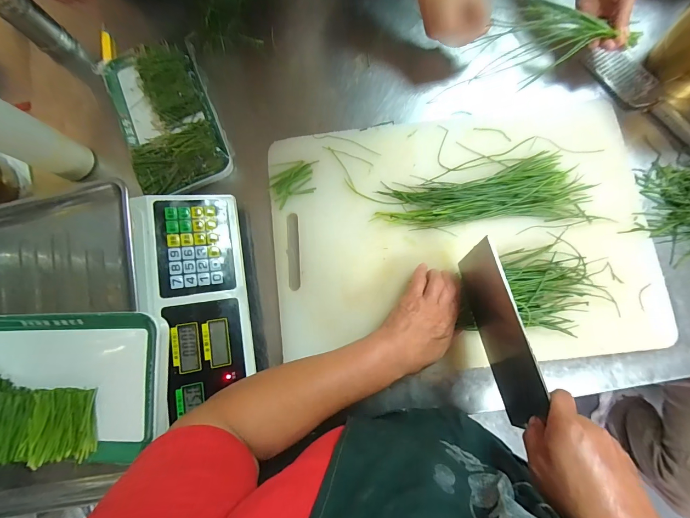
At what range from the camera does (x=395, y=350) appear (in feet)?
1.108

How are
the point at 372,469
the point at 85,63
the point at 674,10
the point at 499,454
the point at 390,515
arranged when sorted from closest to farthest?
1. the point at 390,515
2. the point at 372,469
3. the point at 499,454
4. the point at 674,10
5. the point at 85,63

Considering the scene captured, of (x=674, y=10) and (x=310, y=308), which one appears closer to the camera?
(x=310, y=308)

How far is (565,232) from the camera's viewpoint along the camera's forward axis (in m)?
0.399

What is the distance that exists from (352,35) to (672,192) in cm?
50.7

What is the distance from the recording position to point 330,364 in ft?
1.064

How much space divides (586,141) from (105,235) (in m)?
0.751

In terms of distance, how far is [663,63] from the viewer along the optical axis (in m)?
0.443

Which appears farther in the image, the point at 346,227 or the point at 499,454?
the point at 346,227

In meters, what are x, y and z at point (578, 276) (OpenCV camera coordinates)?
(0.282, 0.022, 0.382)

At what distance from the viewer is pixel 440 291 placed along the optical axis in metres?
0.363

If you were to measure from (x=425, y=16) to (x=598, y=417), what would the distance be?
121.0 cm

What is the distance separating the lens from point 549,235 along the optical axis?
15.62 inches

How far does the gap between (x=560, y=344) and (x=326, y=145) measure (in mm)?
401

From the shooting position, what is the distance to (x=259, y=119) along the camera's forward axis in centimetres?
51.1

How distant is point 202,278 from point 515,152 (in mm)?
446

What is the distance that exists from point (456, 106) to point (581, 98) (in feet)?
0.578

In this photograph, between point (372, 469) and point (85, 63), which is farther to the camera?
point (85, 63)

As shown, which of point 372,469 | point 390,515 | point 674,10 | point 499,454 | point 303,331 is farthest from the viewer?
point 674,10

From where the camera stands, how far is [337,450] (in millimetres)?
233

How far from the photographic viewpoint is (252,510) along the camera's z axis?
7.49 inches

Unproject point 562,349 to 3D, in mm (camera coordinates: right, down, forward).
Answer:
(264, 110, 385)

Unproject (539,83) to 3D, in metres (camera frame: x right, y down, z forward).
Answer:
(0.288, -0.259, 0.468)
